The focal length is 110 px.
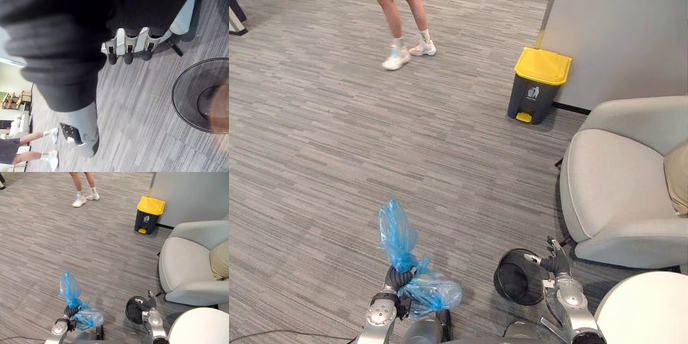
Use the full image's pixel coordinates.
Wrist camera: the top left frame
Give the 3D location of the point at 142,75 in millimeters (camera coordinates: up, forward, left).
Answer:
(98, 779, -220)

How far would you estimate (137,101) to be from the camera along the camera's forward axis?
29.79 inches

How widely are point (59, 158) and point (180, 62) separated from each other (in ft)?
5.687

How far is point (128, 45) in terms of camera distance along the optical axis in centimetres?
13.7

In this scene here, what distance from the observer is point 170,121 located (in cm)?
57.1

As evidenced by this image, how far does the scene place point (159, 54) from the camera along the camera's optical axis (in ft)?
2.348

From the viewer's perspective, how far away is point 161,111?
61.4cm

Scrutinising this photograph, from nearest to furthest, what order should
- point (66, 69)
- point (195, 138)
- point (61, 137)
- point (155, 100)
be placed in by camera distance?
point (66, 69) → point (195, 138) → point (155, 100) → point (61, 137)

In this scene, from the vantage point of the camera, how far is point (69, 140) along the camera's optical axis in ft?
0.203

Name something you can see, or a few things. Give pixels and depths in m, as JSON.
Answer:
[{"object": "small bin", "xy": [202, 97], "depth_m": 0.506}]

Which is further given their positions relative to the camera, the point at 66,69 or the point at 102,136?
the point at 102,136

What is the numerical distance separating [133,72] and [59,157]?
4.961ft

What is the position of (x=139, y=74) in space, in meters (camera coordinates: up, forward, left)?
(0.112, 0.807, -0.204)

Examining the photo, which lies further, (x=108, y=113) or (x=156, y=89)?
(x=108, y=113)

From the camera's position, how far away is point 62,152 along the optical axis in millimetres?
1436

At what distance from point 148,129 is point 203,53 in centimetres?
49.1

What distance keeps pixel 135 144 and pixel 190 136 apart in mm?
316

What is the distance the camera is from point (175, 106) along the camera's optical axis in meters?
0.391
